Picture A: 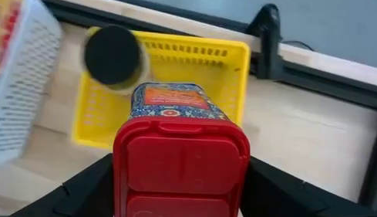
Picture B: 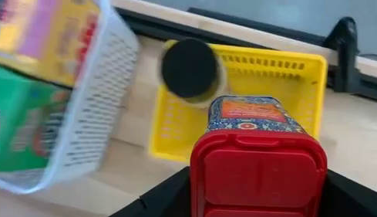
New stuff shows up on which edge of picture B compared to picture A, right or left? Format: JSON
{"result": "left"}
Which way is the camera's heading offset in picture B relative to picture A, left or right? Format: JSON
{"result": "left"}
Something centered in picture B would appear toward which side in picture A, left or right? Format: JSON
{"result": "left"}
